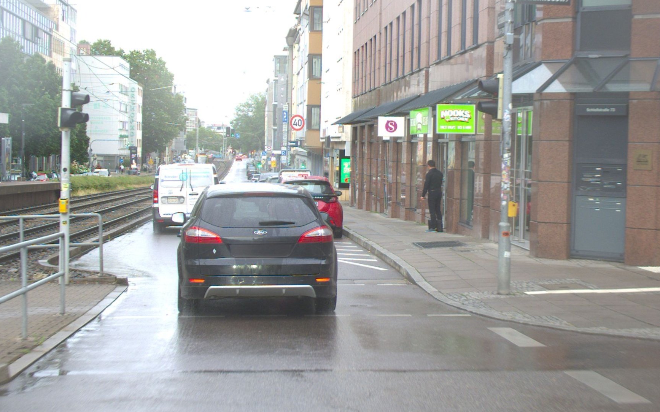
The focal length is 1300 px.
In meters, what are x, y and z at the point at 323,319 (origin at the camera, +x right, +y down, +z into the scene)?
(-0.07, 1.20, 13.83)

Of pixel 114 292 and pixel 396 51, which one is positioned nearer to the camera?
pixel 114 292

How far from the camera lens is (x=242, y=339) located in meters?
12.3

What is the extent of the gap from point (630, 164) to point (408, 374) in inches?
434

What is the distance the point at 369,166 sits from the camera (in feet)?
180

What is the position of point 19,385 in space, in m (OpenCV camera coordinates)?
(-2.33, 1.34, 9.76)

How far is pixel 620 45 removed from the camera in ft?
67.1

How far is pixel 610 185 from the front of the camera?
20631 mm

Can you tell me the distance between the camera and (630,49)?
20.4 metres

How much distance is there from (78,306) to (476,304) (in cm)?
468

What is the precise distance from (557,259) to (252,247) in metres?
8.55

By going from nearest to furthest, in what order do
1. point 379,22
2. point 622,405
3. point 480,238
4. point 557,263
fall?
point 622,405
point 557,263
point 480,238
point 379,22

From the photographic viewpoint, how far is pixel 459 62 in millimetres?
31163

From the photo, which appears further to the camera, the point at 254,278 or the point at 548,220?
the point at 548,220

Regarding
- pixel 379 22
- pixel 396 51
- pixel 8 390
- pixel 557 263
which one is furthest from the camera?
pixel 379 22

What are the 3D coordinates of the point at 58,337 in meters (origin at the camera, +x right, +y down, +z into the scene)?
(-2.55, 1.23, 12.24)

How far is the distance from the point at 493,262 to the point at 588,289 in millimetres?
3607

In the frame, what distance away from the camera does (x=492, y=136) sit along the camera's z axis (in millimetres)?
26541

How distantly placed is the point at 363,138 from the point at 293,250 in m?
48.9

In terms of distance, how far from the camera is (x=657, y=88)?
1988 centimetres

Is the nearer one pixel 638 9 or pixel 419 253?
pixel 638 9

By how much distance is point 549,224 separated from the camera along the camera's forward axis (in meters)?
21.3

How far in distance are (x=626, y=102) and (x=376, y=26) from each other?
32.9 meters
